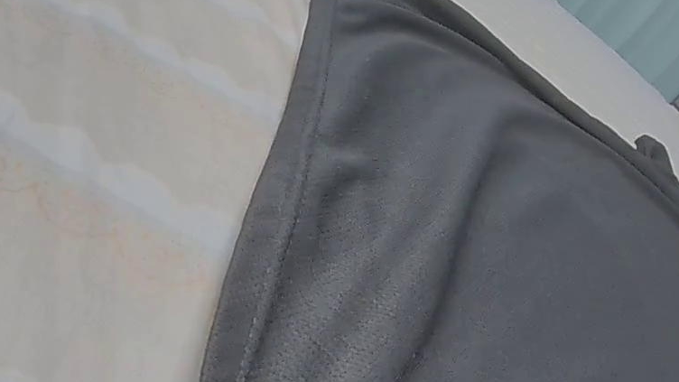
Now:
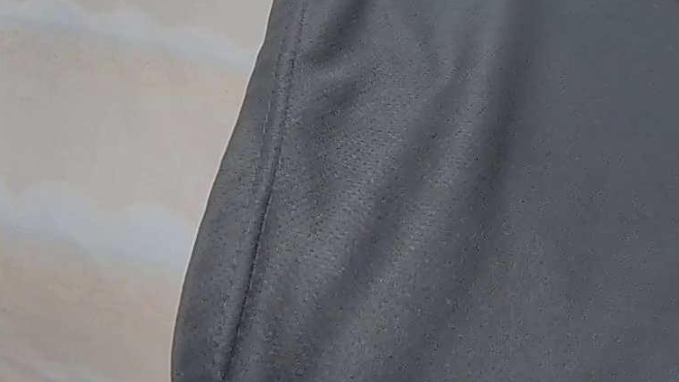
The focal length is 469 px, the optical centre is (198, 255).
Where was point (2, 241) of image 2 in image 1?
out of view
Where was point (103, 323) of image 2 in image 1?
out of view
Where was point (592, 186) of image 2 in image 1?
out of view
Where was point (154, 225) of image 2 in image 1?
out of view
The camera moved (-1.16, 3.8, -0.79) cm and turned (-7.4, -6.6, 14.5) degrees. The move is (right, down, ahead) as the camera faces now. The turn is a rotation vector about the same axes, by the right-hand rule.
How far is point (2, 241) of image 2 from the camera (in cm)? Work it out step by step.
In image 1: out of view, so can't triangulate
Depth ≈ 13.4 cm
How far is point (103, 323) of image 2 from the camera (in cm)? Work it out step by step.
In image 1: out of view, so can't triangulate
Depth ≈ 14.2 cm
